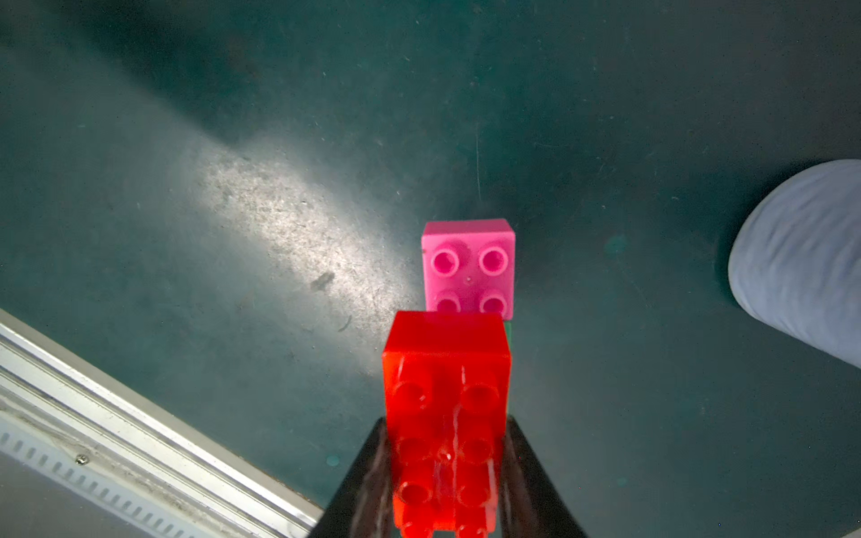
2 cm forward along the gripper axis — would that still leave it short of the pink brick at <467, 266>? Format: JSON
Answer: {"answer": true}
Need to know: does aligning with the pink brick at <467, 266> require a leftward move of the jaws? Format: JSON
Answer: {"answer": false}
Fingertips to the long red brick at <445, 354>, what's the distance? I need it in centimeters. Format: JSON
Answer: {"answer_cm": 3.6}
